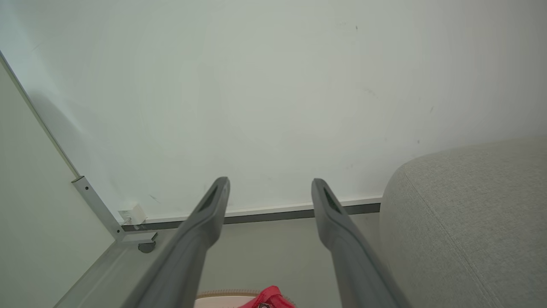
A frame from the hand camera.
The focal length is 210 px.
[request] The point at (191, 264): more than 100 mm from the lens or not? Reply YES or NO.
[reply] NO.
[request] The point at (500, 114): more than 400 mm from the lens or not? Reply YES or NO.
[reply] YES.
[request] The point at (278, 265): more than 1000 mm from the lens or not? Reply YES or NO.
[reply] NO.
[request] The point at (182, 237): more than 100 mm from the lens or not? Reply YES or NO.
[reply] NO.
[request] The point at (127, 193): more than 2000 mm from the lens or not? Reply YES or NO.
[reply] NO.
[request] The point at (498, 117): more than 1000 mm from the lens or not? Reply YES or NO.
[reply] NO.
